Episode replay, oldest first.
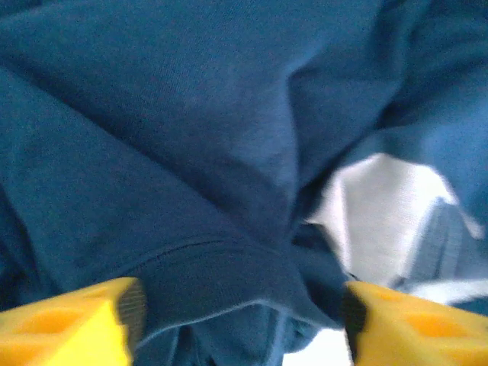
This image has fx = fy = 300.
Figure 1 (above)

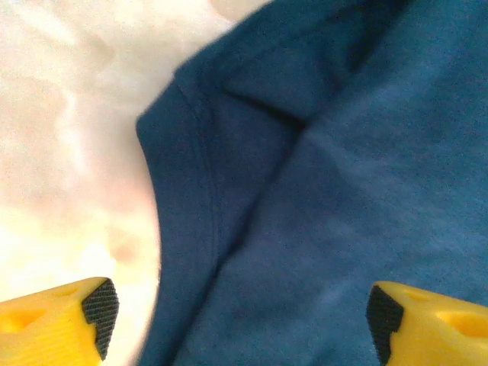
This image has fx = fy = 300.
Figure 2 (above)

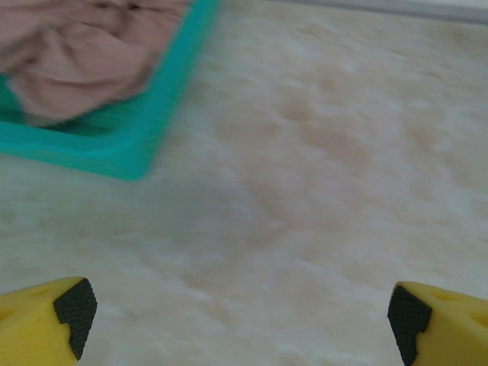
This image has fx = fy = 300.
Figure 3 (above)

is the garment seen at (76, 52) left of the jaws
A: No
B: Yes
B
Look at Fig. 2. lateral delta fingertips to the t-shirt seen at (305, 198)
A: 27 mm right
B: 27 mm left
A
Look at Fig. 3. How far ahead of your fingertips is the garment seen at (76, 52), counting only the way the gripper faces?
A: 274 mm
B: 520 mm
A
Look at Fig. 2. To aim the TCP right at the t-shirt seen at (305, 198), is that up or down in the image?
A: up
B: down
A
